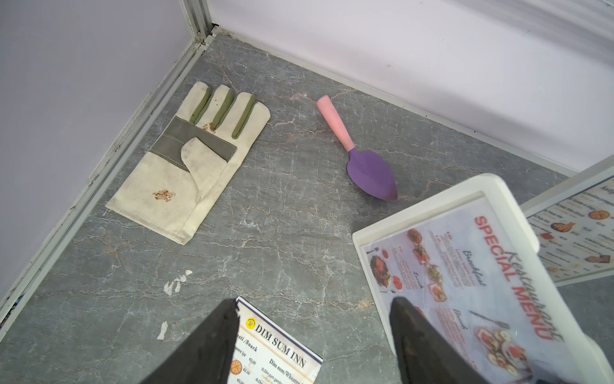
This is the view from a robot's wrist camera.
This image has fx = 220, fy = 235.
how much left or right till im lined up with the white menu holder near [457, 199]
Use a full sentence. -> In the left-right direction, the white menu holder near [457, 199] is displaced from the claw by 149 mm to the right.
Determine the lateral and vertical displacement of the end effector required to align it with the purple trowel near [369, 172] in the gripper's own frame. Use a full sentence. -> The alignment correction needed for the purple trowel near [369, 172] in the gripper's own frame is 107 mm to the right and 60 mm down.
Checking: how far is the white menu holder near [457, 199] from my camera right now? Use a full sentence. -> The camera is separated from the white menu holder near [457, 199] by 217 mm.
